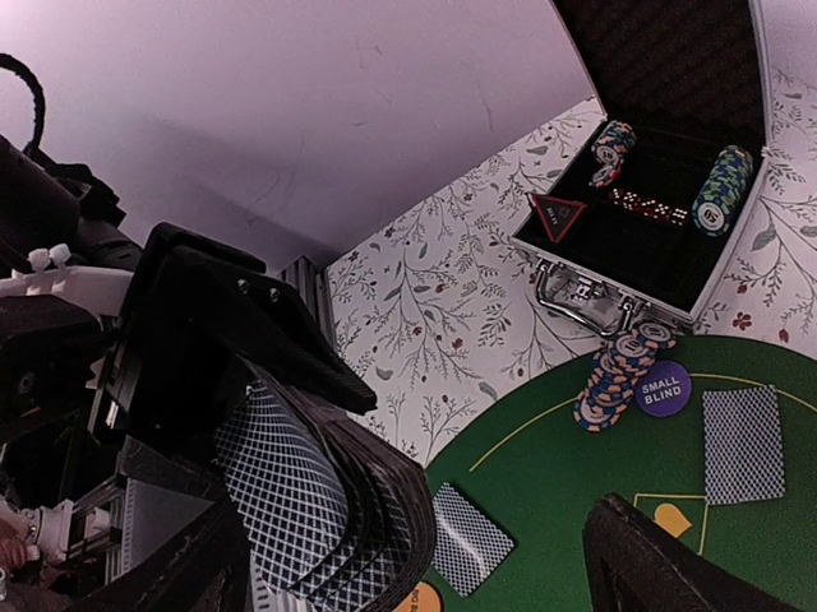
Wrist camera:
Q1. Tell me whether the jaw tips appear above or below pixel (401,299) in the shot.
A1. Below

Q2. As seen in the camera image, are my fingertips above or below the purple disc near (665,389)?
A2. Below

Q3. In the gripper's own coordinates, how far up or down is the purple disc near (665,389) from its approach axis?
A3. Down 0.097 meters

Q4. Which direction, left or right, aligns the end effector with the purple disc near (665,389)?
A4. right

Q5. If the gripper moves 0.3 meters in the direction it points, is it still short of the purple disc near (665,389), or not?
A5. No

